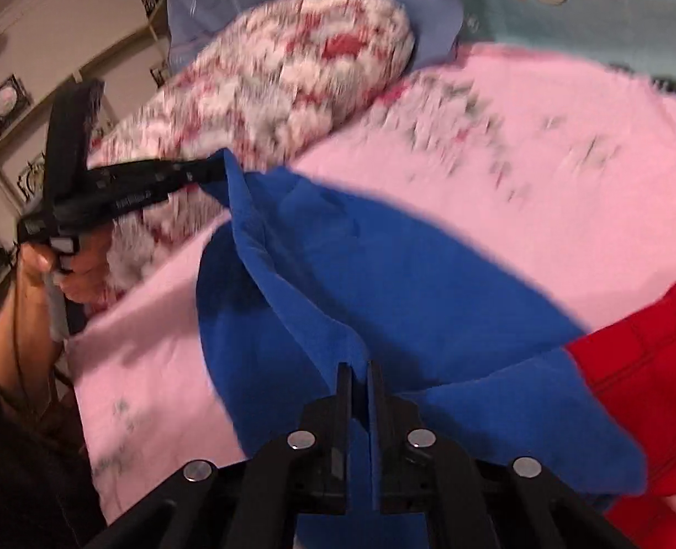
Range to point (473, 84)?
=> I'd estimate 403 mm.
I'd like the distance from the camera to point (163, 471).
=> Roughly 207 mm from the viewpoint.
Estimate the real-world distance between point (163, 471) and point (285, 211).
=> I get 243 mm.
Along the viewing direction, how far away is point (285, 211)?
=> About 293 mm.
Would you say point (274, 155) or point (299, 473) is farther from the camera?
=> The more distant is point (274, 155).
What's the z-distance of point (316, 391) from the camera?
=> The camera is 207 mm from point (316, 391).
